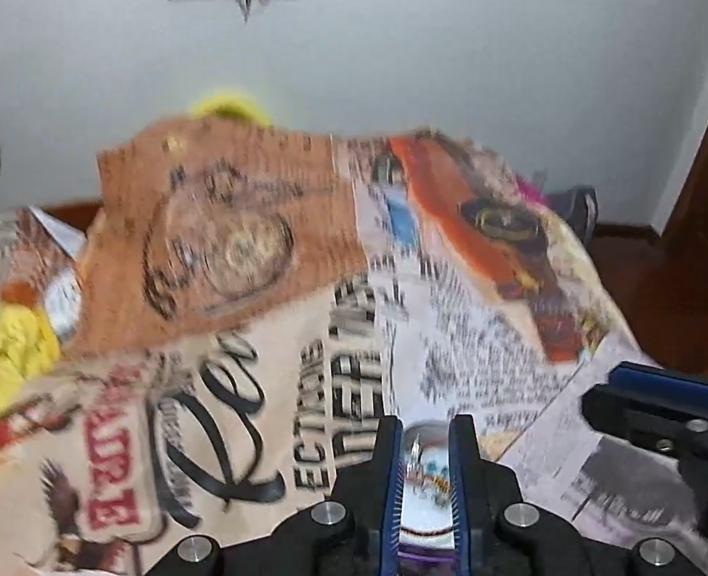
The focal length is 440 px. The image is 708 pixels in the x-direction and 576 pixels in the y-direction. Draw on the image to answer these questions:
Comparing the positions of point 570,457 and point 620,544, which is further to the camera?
point 570,457

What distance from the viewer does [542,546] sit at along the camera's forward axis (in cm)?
6.1

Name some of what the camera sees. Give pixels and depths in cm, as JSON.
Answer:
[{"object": "tin", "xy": [426, 552], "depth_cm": 19.3}]

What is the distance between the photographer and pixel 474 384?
341 millimetres

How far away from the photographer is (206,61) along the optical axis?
1.194 metres

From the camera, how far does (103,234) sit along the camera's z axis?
0.575 meters

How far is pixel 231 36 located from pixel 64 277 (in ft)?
3.088

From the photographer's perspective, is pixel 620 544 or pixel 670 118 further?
pixel 670 118

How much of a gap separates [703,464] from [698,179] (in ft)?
7.328

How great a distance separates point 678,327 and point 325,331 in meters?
1.698

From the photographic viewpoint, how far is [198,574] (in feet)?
0.200

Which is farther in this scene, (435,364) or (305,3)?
(305,3)

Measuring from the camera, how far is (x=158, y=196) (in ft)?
1.832

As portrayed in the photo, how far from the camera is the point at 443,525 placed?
216 mm

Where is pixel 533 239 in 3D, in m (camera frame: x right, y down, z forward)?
(0.294, -0.085, 0.682)

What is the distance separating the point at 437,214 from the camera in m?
0.716

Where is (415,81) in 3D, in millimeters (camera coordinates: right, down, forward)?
(184, -703, 1364)

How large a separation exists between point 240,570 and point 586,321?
1.482 ft
